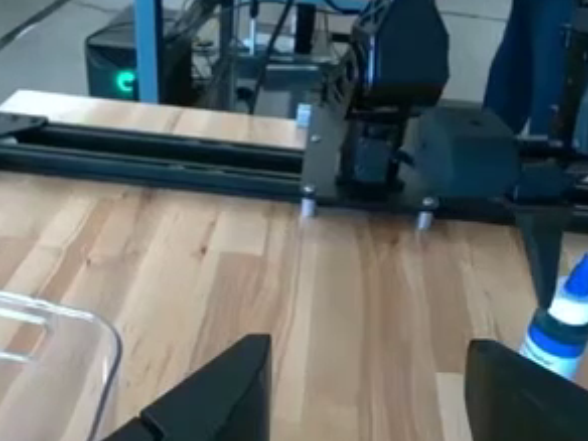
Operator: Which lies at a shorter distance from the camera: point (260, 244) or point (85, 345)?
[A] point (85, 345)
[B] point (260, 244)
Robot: A
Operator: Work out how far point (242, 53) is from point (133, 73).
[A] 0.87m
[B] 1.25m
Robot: A
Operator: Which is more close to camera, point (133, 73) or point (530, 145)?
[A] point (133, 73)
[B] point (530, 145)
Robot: B
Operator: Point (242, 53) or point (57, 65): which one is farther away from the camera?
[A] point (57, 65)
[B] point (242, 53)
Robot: A
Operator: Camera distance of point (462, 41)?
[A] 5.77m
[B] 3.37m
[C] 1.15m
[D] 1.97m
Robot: B
